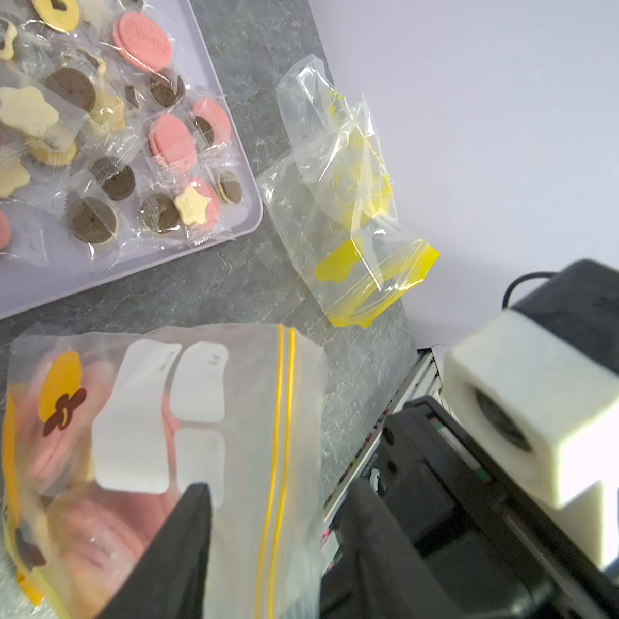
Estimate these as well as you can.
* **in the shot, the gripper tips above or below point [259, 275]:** Below.
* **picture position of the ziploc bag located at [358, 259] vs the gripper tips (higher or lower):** Higher.
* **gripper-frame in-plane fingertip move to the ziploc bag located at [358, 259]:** 9.6 centimetres right and 4.4 centimetres down.
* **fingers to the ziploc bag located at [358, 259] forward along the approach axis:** 30.2 centimetres.
